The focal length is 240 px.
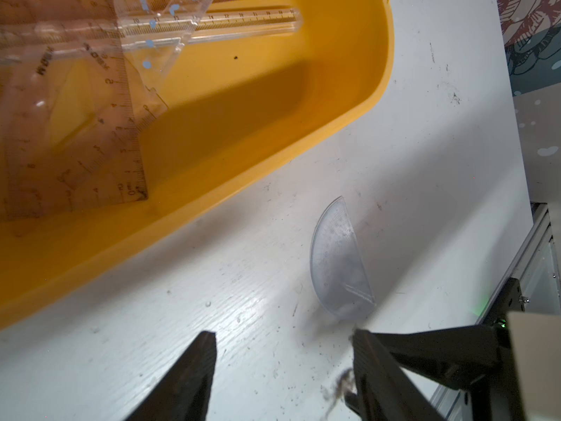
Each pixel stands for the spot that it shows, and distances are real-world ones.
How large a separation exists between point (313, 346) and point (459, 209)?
25.8 centimetres

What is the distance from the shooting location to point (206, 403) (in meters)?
0.087

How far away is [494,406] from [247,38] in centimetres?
24.4

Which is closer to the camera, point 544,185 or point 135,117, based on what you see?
point 135,117

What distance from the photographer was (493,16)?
1.143ft

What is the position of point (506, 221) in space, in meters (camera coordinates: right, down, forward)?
(0.373, 0.017, 0.379)

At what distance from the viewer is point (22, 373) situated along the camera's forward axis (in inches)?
4.42

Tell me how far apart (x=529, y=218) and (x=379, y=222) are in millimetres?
424

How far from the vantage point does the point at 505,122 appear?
1.233ft

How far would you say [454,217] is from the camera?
29.7cm

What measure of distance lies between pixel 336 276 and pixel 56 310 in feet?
0.585

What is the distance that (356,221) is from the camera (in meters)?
0.214

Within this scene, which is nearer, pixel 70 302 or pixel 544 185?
pixel 70 302

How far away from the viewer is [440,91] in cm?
28.1

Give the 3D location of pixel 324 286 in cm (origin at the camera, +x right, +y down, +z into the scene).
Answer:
(3.7, 5.9, 19.6)

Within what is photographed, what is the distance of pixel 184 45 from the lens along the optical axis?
0.444 feet

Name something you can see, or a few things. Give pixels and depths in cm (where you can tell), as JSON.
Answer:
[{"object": "straight ruler", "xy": [215, 25], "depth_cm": 14.4}, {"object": "bluish see-through protractor", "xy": [339, 262]}]

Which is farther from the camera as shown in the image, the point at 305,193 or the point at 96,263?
the point at 305,193
